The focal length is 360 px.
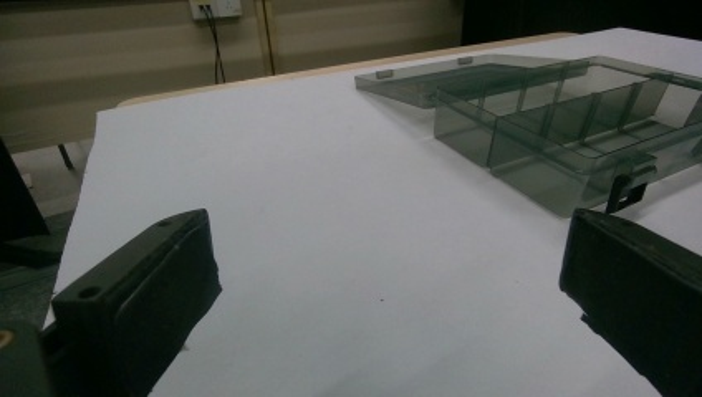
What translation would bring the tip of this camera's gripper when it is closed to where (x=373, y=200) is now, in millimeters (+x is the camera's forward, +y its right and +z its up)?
(112, 4, 5)

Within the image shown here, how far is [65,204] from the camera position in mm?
1271

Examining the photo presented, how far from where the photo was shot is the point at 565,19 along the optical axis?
1.156 meters

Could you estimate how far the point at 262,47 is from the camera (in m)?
1.364

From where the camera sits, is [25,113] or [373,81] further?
[25,113]

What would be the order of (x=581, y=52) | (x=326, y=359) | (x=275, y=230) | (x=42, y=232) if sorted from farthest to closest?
(x=42, y=232), (x=581, y=52), (x=275, y=230), (x=326, y=359)

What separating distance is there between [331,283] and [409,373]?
54mm

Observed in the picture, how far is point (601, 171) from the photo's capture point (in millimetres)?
187

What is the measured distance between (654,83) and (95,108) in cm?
148.7

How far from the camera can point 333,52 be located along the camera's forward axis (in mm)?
1479

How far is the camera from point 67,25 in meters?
1.090

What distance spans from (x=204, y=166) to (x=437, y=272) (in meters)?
0.185

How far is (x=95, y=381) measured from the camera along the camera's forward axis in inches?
2.34

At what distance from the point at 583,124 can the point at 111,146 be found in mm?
376

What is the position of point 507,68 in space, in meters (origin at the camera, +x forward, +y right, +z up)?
(0.427, 0.189, 0.155)

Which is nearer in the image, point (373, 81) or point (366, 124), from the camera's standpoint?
point (366, 124)

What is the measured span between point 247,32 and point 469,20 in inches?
36.51

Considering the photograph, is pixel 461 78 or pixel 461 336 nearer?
pixel 461 336

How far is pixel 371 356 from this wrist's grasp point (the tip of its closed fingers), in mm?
63

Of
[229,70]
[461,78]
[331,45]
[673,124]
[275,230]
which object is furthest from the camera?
[331,45]

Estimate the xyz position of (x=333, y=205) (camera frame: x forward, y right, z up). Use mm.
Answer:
(221, -10, -5)

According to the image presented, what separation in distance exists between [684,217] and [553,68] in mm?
173

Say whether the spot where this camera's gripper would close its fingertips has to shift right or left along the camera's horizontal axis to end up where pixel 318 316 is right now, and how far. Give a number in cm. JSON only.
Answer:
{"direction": "left", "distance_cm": 2.4}

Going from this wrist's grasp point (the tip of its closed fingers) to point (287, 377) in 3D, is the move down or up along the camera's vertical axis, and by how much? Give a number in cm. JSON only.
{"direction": "down", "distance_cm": 6.1}

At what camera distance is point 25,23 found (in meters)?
1.051

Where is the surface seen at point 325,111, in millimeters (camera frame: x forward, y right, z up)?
(341, -23, 82)

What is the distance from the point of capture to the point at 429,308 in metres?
0.159
